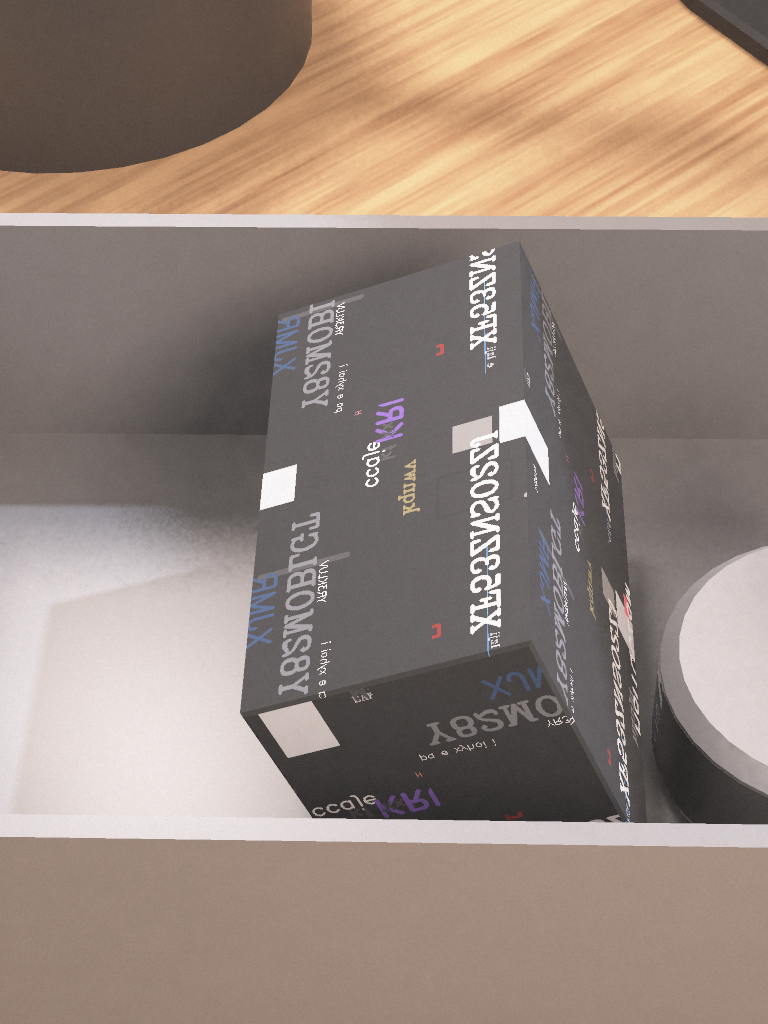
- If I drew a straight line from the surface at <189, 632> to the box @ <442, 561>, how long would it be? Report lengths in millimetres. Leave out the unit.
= 124
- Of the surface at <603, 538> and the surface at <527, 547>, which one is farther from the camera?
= surface at <603, 538>
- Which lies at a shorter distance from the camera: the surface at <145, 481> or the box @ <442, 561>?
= box @ <442, 561>
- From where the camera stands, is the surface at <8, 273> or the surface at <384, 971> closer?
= surface at <384, 971>
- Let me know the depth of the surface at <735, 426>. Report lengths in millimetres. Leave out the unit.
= 598
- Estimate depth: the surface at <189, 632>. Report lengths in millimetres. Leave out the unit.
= 551
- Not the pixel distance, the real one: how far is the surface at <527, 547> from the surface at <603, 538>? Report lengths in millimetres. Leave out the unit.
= 79
